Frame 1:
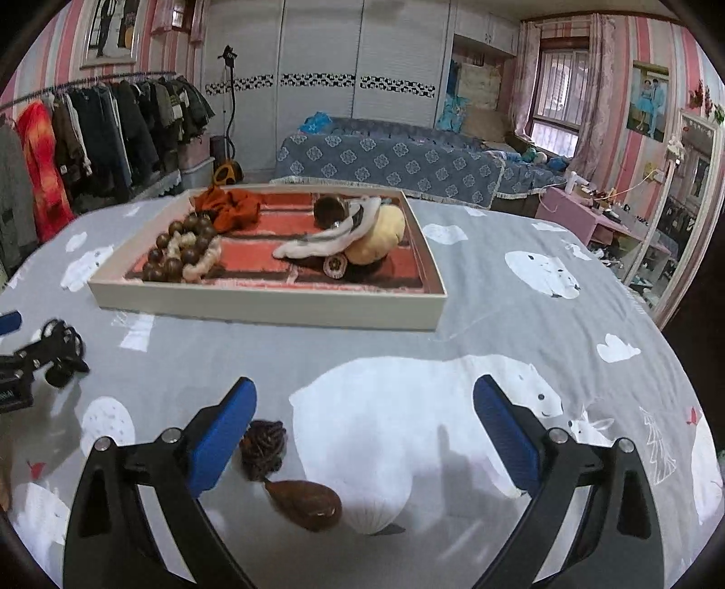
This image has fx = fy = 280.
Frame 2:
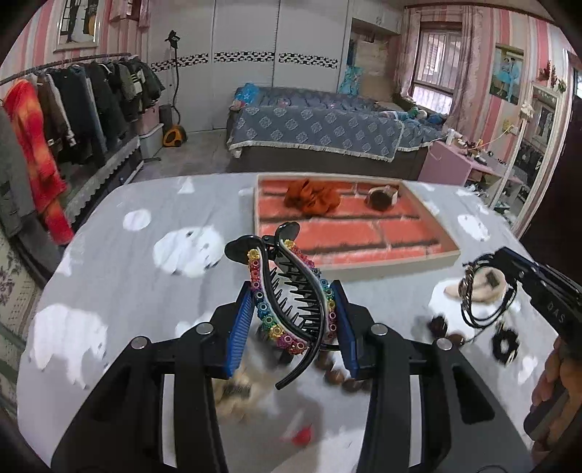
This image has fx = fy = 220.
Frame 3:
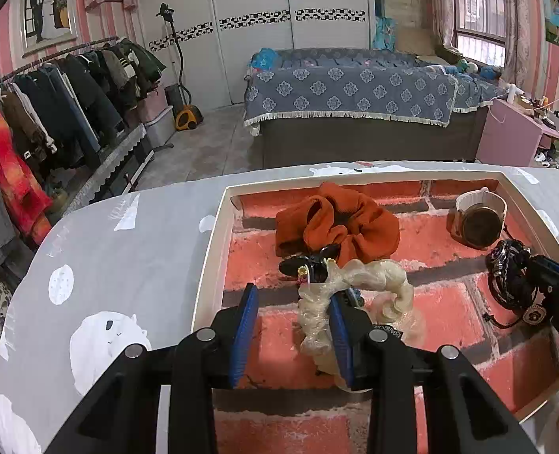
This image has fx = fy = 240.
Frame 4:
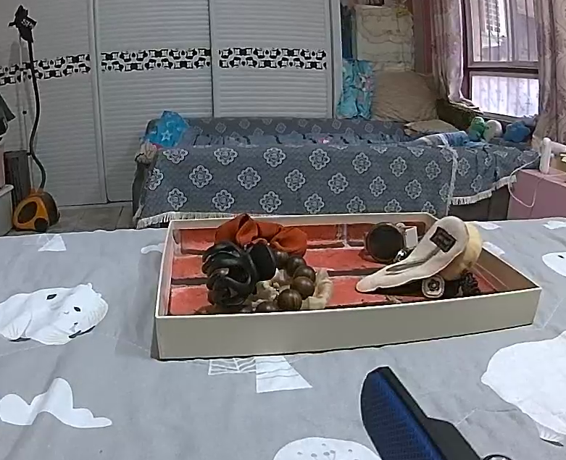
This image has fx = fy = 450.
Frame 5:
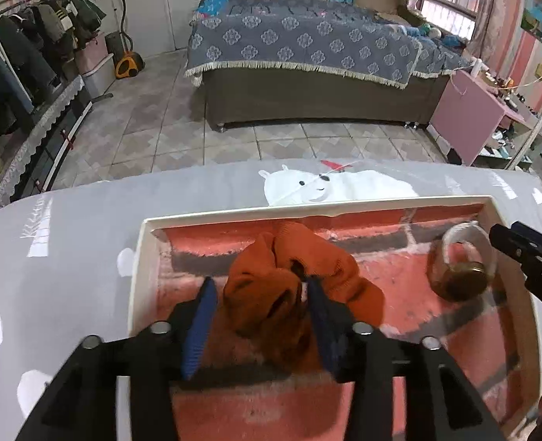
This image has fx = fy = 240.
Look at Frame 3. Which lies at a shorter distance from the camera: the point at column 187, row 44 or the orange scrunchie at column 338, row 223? the orange scrunchie at column 338, row 223
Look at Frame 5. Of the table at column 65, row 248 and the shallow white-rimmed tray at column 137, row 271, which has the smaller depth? the shallow white-rimmed tray
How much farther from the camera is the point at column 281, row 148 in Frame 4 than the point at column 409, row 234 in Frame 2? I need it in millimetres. 1304 millimetres
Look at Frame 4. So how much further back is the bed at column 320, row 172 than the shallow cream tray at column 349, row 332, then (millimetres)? 1417 millimetres
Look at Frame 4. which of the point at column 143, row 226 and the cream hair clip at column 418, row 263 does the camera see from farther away the point at column 143, row 226
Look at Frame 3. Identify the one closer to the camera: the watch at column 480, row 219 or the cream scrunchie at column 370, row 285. the cream scrunchie
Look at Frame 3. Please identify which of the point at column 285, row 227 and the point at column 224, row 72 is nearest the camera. the point at column 285, row 227
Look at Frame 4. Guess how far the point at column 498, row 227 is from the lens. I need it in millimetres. 630 millimetres
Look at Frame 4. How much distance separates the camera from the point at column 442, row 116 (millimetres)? 3646 millimetres
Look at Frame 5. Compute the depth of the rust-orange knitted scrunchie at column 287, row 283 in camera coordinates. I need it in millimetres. 114 millimetres
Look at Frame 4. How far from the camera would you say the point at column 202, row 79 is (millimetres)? 3450 millimetres
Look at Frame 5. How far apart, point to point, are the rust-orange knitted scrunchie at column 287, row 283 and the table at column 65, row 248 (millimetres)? 203 millimetres
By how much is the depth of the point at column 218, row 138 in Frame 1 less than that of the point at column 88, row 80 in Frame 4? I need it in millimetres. 726 millimetres
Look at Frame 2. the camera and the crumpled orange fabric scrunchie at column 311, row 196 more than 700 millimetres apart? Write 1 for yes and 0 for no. 0
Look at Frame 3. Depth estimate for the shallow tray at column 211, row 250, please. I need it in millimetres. 182 millimetres
